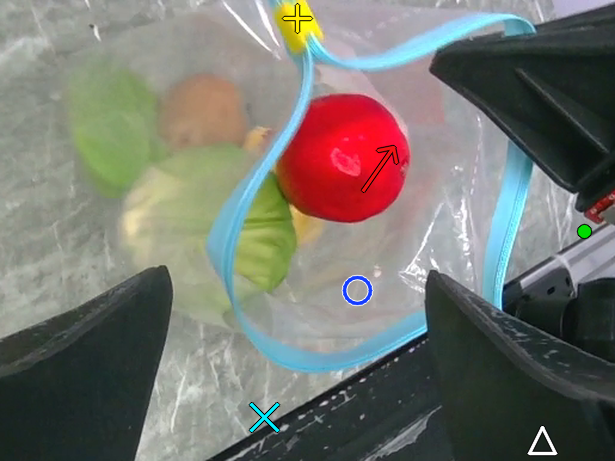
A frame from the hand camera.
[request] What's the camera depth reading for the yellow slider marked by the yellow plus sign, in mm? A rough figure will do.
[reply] Depth: 203 mm.
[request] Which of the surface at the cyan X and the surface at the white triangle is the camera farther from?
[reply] The surface at the cyan X is deeper.
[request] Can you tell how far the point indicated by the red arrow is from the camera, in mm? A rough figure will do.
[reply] I'd estimate 263 mm.
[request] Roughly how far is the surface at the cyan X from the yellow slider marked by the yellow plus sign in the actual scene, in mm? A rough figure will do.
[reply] Just about 296 mm.
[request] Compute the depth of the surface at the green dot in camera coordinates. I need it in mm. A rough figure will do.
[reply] About 645 mm from the camera.
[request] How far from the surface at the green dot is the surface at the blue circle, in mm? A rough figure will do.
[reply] That's roughly 368 mm.
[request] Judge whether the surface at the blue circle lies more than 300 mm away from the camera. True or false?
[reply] True.
